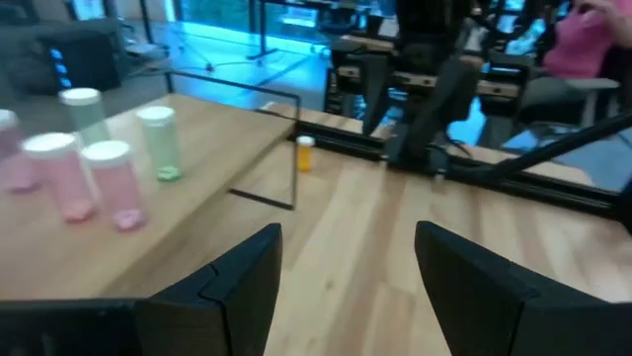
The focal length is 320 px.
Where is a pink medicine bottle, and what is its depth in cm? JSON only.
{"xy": [18, 177], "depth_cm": 24.9}
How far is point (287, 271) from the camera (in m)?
0.40
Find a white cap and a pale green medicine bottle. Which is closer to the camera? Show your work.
White cap: pixel (46, 146), depth ≈ 20.3 cm
Pale green medicine bottle: pixel (156, 117), depth ≈ 25.5 cm
Depths: 20.3 < 25.5
Closer to the camera: white cap
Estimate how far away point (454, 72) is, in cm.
26.4
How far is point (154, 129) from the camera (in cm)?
25.9
